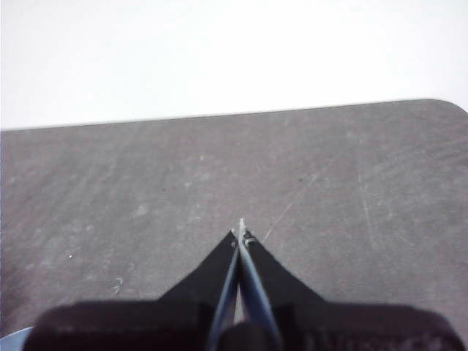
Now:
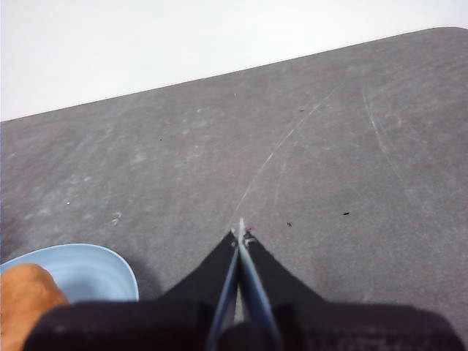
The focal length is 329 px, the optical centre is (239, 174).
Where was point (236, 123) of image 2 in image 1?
[238, 184]
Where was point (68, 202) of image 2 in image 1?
[70, 255]
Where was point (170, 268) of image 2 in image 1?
out of view
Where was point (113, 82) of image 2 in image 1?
[118, 108]
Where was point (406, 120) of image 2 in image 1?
[396, 213]
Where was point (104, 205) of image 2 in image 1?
[106, 266]
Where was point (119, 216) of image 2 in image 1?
[120, 282]
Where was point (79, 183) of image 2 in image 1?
[81, 231]
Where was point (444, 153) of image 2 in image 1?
[427, 262]
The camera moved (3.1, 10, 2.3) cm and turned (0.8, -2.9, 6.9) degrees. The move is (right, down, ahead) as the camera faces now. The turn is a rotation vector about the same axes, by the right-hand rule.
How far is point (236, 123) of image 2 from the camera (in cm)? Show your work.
Same point in image 1: (238, 184)
Lens distortion: small
Without the rotation = (238, 184) rotated by (-0.8, 2.9, -6.9) degrees = (256, 188)
Shift in y = 188 - 123 = 65 px
Pixels from centre = 188 - 174 = 14 px
Depth = (focal length * move down - pixels from centre * move ahead) / shift = (329 * 10 - 14 * 2.3) / 65 = (3290 - 32.2) / 65 = 3257.8 / 65 = 50.1 cm
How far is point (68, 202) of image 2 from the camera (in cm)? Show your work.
Same point in image 1: (70, 255)
Lens distortion: small
Without the rotation = (70, 255) rotated by (-0.8, 2.9, -6.9) degrees = (101, 276)
Shift in y = 276 - 202 = 74 px
Pixels from centre = 276 - 174 = 102 px
Depth = (focal length * move down - pixels from centre * move ahead) / shift = (329 * 10 - 102 * 2.3) / 74 = (3290 - 234.6) / 74 = 3055.4 / 74 = 41.3 cm
